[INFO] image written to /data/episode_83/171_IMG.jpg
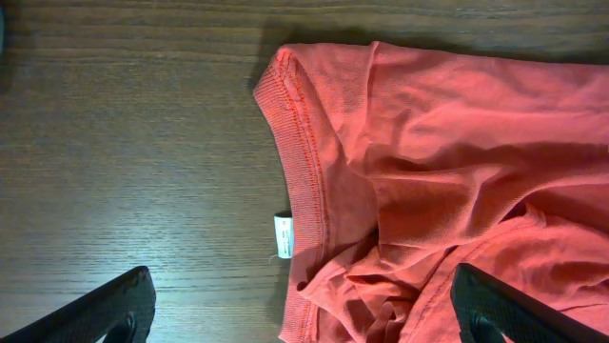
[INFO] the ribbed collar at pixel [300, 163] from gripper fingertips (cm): 9.8
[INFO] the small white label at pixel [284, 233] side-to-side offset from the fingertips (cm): 1.4 to the left
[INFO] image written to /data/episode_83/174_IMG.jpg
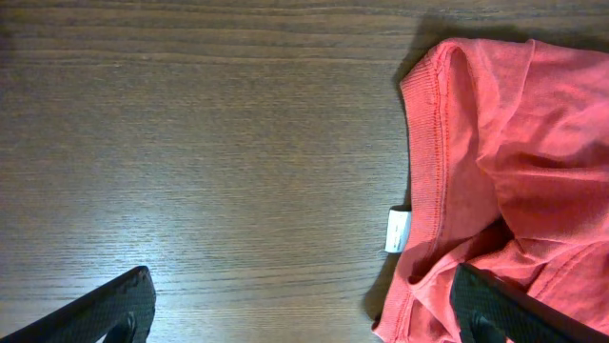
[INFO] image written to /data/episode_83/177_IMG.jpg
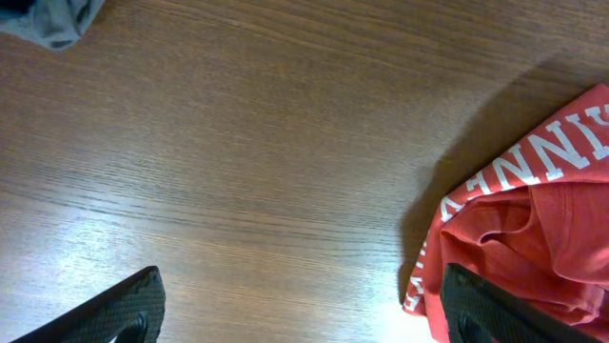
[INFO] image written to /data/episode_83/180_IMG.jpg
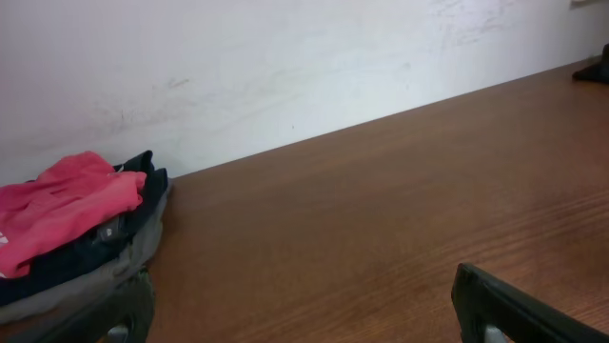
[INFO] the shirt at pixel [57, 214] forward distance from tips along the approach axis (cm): 23.1
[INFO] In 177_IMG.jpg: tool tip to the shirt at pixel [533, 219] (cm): 22.0
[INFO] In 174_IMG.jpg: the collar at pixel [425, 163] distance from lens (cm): 18.7
